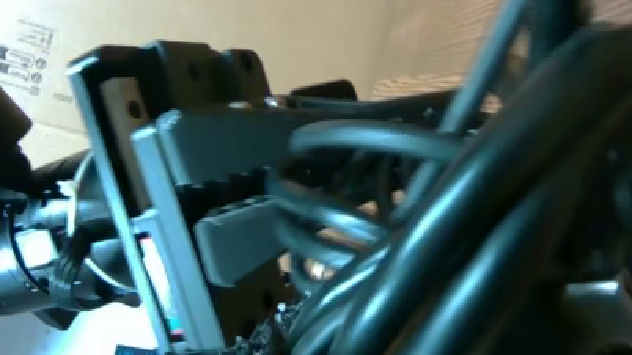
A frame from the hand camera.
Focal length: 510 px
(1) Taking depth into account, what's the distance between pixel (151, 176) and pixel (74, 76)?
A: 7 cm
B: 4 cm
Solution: B
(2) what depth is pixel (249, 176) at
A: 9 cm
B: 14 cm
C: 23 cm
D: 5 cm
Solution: B
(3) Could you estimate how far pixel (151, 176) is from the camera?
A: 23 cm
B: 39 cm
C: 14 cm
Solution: C
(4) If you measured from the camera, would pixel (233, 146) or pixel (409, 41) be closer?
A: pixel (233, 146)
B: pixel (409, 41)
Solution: A
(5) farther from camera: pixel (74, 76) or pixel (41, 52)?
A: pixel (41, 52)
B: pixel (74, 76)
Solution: A
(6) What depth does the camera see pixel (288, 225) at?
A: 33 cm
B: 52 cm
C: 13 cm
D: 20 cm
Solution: C
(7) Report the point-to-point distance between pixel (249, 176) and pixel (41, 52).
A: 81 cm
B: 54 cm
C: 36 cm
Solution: A
